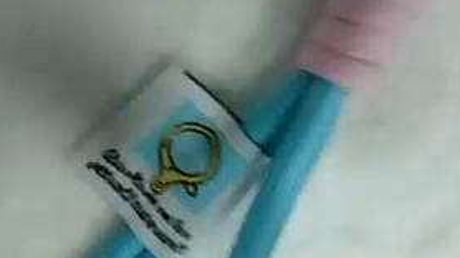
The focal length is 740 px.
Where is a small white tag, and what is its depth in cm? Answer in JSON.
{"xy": [172, 162], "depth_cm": 14.9}
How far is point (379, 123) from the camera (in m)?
0.15
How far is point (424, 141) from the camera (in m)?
0.15
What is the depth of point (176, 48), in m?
0.14
